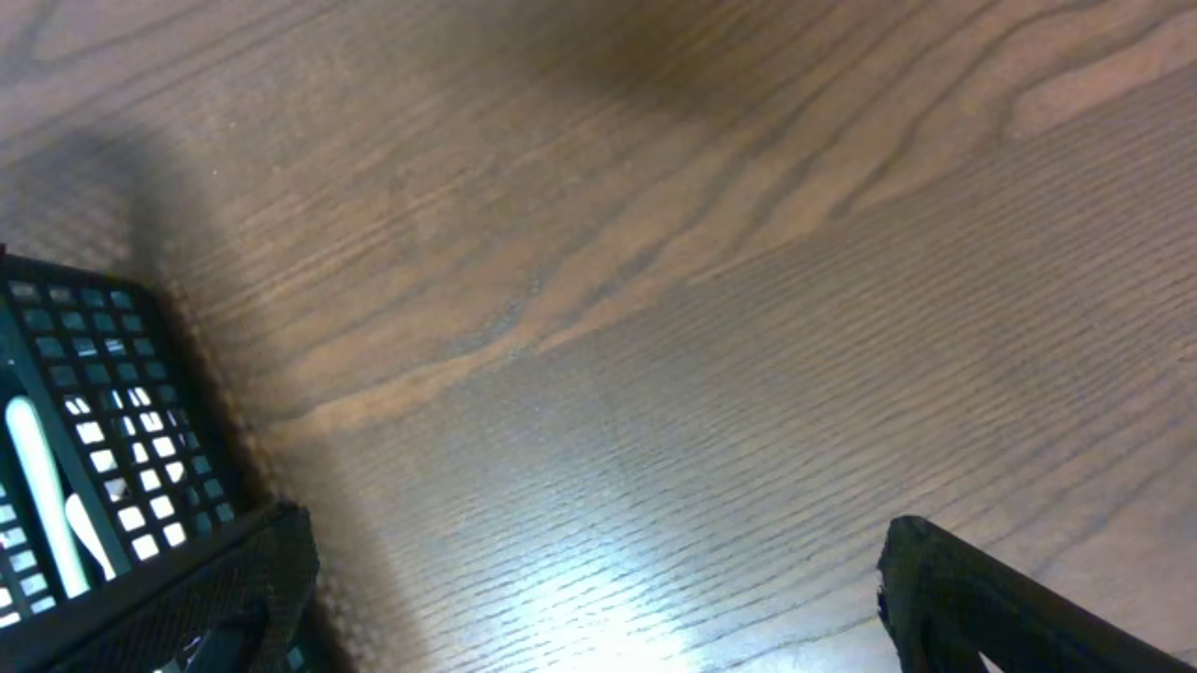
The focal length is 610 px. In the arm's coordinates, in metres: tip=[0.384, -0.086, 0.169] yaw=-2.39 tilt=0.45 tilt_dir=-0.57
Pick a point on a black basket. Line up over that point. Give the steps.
Black basket: at (143, 470)
Going straight down, the gripper lands at: (642, 415)
Gap right in the picture: about -0.196 m
Gap up in the picture: about -0.019 m
Picture right, in the arm's axes = (cos(yaw), sin(yaw)) = (cos(-2.39), sin(-2.39)) = (-0.731, -0.683)
Picture up, in the arm's axes = (-sin(yaw), cos(yaw)) = (0.683, -0.731)
Move = gap right * picture right + gap up * picture up = -0.196 * (-0.731, -0.683) + (-0.019) * (0.683, -0.731) = (0.130, 0.148) m
Goal = tip + move = (0.384, -0.086) + (0.130, 0.148) = (0.514, 0.062) m
Distance to move = sqrt(0.130^2 + 0.148^2) = 0.197 m
Lined up to begin with (within 0.02 m)? 0.197 >= 0.02, so no
